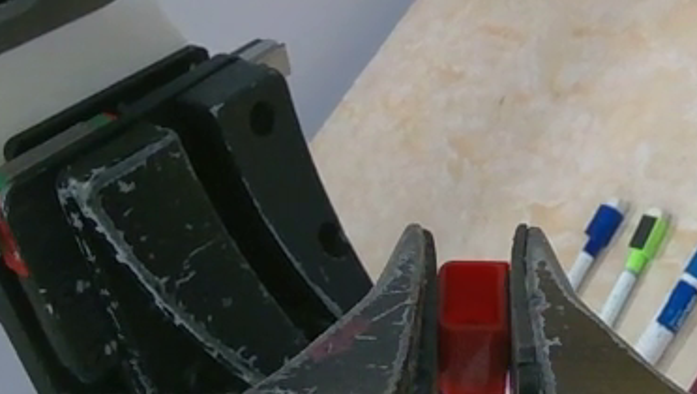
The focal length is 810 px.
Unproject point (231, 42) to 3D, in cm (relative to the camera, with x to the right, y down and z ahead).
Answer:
(-10.8, -14.8, 79.6)

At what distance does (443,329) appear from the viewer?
96 mm

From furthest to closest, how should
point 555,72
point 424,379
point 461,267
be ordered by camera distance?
point 555,72, point 461,267, point 424,379

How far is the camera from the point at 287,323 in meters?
0.183

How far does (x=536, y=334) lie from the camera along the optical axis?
9.2 cm

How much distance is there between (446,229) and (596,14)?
0.206 meters

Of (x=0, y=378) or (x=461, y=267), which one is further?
(x=0, y=378)

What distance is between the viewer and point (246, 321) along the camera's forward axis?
0.582 feet

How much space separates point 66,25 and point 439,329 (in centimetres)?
11.7

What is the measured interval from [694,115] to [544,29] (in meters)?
0.187

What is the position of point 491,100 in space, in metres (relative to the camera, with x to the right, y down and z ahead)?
(0.116, -0.078, 0.644)

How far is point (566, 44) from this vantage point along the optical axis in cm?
61.3

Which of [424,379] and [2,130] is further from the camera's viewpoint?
[2,130]

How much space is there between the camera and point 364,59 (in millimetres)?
865

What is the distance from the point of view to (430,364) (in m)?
0.087

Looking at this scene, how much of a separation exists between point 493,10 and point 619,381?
66.3cm

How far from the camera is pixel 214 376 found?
18.9 centimetres

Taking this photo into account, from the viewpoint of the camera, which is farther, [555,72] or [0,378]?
[0,378]

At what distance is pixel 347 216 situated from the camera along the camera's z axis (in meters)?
0.701

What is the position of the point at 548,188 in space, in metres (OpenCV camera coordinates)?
(0.138, -0.005, 0.549)

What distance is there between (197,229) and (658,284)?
349mm

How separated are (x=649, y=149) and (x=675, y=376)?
0.156m

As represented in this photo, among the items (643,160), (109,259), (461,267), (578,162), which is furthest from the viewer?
(578,162)
